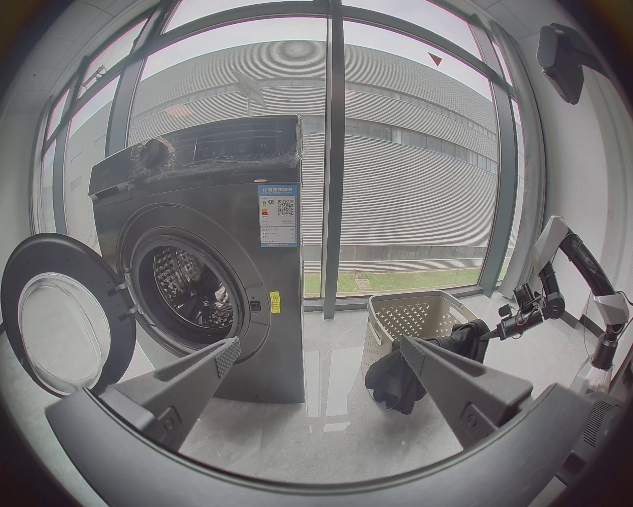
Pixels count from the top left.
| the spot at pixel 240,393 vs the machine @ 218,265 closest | The machine @ 218,265 |
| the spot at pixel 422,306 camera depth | 64.3 centimetres |
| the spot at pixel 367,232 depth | 100.3 centimetres |
